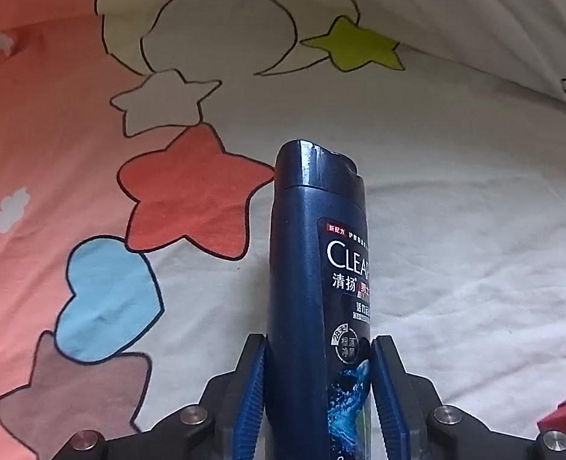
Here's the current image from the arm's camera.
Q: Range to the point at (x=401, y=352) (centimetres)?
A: 15.0 cm
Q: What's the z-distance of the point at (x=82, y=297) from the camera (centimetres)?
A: 15.9 cm
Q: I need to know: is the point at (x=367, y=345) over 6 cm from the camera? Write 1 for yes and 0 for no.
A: 1
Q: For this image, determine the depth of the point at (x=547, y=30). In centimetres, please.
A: 16.3 cm
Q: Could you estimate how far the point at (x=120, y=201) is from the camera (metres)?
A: 0.180 m
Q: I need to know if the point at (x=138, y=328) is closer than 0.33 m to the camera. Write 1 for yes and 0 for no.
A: 1
